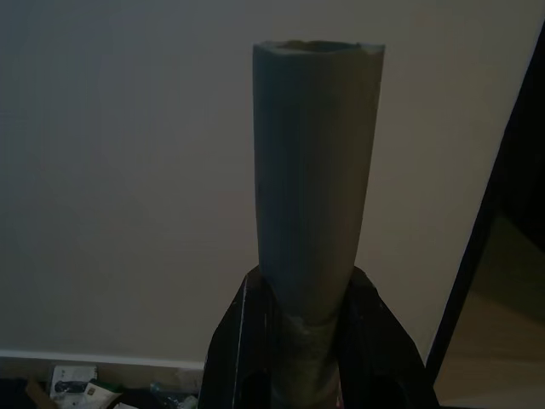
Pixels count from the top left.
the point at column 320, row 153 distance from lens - 63 mm
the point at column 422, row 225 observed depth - 525 mm
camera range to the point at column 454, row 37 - 411 mm
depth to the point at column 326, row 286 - 77 mm
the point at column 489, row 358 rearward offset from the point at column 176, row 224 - 272 mm
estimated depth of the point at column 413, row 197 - 505 mm
